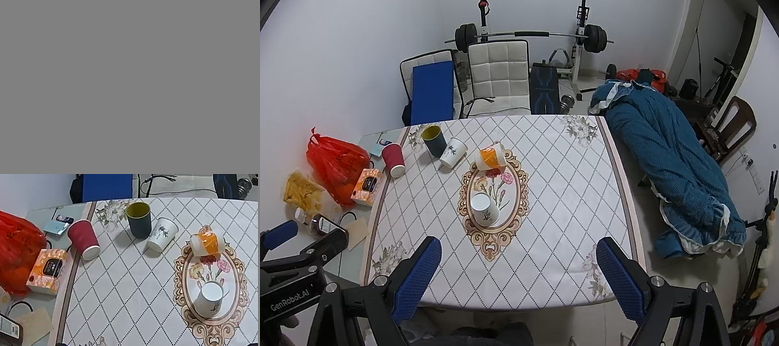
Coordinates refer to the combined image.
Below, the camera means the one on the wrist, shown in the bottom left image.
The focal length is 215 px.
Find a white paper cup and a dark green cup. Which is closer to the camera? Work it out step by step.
White paper cup: pixel (208, 299), depth ≈ 48.2 cm
Dark green cup: pixel (139, 219), depth ≈ 59.6 cm
Compare the depths: 48.2 < 59.6
Closer to the camera: white paper cup
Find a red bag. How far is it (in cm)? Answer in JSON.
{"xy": [2, 247], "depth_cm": 52.0}
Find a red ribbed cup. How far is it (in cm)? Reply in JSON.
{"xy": [83, 239], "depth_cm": 61.2}
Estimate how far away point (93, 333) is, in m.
0.549
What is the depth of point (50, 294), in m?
0.596
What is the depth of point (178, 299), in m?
0.581
